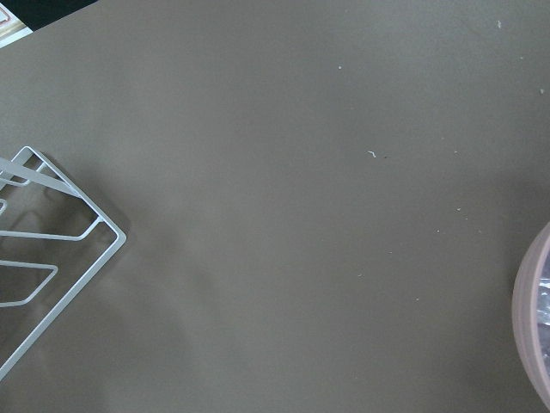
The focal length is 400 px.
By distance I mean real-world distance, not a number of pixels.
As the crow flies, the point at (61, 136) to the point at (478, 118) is 38.5 cm.
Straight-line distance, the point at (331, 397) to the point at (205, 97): 28.4 cm.
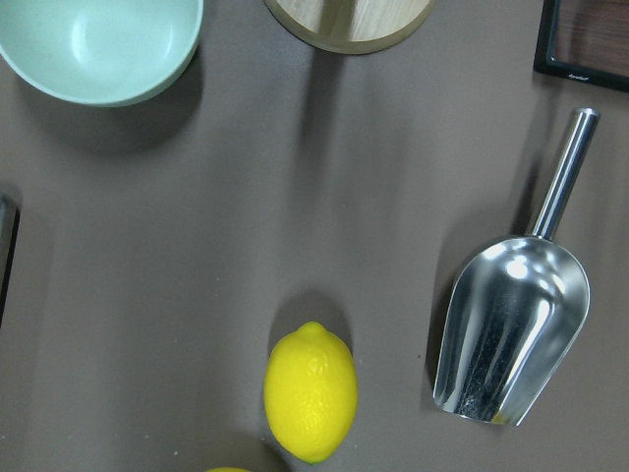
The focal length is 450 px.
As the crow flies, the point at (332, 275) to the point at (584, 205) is 21.3 cm.
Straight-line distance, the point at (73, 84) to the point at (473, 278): 31.2 cm.
